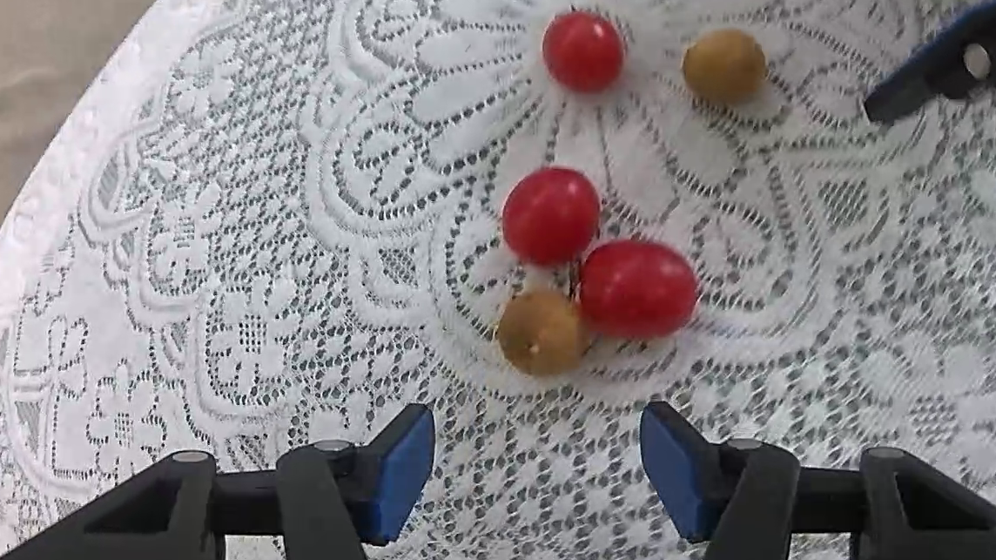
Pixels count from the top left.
Operator: For a two-finger grasp, how wide is the small round brown fruit near column 539, row 327? (Unit: m)
Robot: About 0.025 metres.
Operator: I need the actual distance from the small round brown fruit near column 539, row 327 to the cloth near column 249, row 253, not the on-screen one. (Unit: m)
Robot: About 0.142 metres.
Operator: Let me know the depth of the cloth near column 249, row 253. (Unit: m)
Robot: About 0.256 metres.
